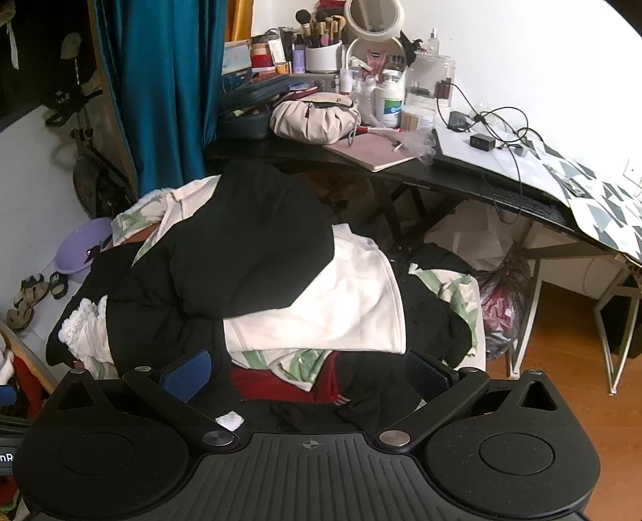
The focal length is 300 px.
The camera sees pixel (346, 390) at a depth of 0.408 m.
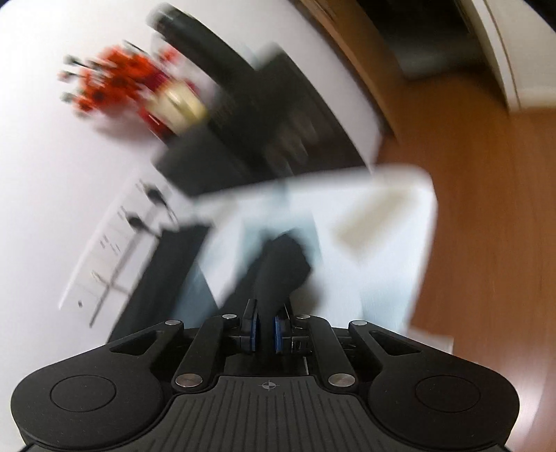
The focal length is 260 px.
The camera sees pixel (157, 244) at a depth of 0.571 m.
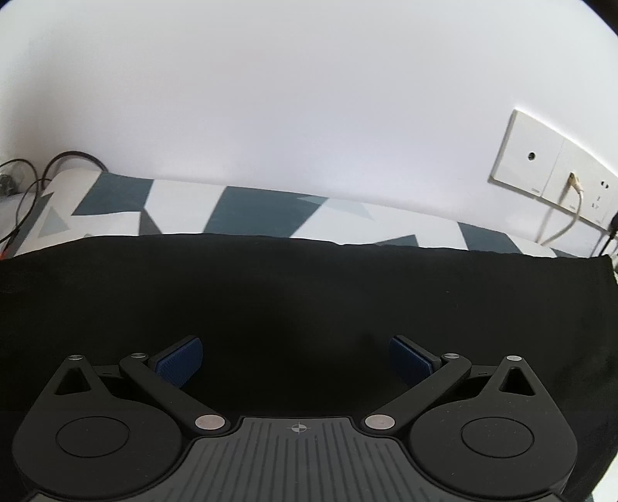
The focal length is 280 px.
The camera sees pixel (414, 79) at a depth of 0.220 m.
